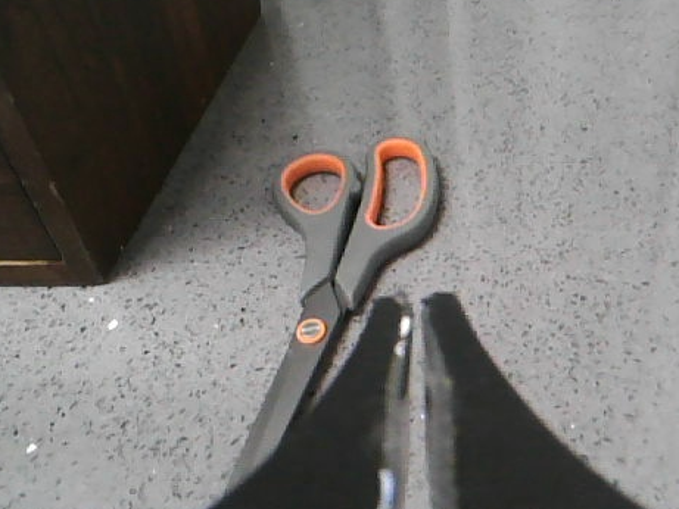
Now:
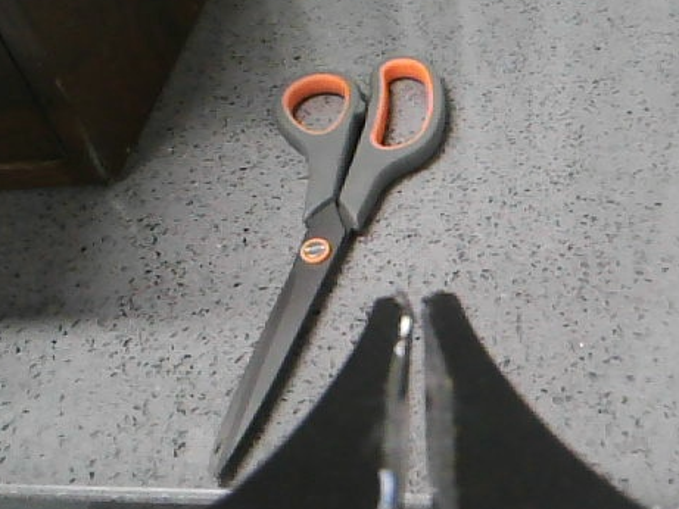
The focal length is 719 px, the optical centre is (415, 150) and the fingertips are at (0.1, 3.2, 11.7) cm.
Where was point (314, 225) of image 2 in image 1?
[310, 305]
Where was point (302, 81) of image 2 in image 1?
[300, 161]
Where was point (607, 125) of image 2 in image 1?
[595, 205]
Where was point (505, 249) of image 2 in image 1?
[497, 328]
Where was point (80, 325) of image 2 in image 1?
[77, 407]
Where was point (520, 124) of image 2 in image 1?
[511, 203]
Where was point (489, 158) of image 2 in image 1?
[481, 236]
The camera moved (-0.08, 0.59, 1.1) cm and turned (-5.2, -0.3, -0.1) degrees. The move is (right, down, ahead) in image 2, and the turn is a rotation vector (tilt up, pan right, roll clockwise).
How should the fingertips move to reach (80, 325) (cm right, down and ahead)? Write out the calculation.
Match in image 1: (77, 407)
Lens distortion: small, but the point shifts too little to triangulate reliably
Estimated depth ~ 25.6 cm
Right of the camera = (x - centre x) * depth / focal length = (80 - 415) * 25.6 / 719 = -11.9 cm
Down from the camera = (y - centre y) * depth / focal length = (325 - 150) * 25.6 / 719 = 6.2 cm
From the fingertips = (right, down, depth) - fingertips = (-11.9, 6.2, 25.6) - (0.1, 3.2, 11.7) = (-12.0, 3.0, 13.9) cm
Would closing now pinch that exact spot? no
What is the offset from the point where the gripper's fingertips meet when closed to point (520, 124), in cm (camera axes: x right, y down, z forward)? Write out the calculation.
Match in image 1: (511, 203)
Lens distortion: small
Corrected for the turn = (511, 203) rotated by (5.2, 0.3, 0.1) degrees = (515, 138)
Shift in y = 138 - 124 = 14 px
Pixels from centre = 138 - 150 = -12 px
Depth = (focal length * move down - pixels from centre * move ahead) / shift = (719 * 0.59 - (-12) * 1.1) / 14 = (424.21 - (-13.2)) / 14 = 437.41 / 14 = 31.2 cm
Right of the camera = (x - centre x) * depth / focal length = (520 - 415) * 31.2 / 719 = 4.6 cm
Down from the camera = (y - centre y) * depth / focal length = (124 - 150) * 31.2 / 719 = -1.1 cm
From the fingertips = (right, down, depth) - fingertips = (4.6, -1.1, 31.2) - (0.1, 3.2, 11.7) = (4.5, -4.3, 19.5) cm
Would closing now pinch that exact spot? no
